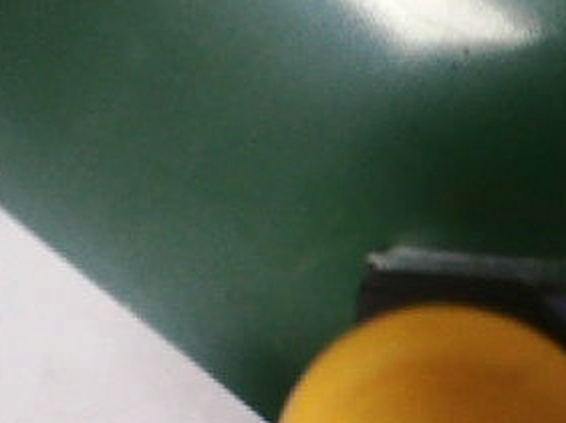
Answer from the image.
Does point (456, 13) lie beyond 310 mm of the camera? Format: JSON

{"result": false}

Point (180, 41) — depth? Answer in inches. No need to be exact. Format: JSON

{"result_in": 7}

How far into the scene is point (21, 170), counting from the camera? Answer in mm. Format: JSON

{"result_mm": 189}

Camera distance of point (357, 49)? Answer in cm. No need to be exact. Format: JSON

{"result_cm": 17}

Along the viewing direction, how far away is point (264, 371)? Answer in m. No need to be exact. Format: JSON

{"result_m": 0.18}

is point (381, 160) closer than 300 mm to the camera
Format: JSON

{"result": true}

